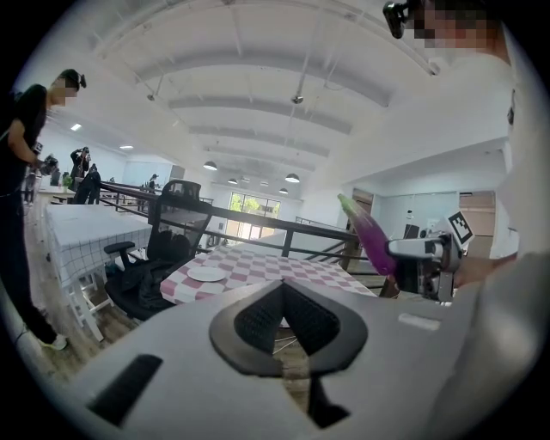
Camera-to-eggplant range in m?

Roughly 0.18m

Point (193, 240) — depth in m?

Roughly 0.86m

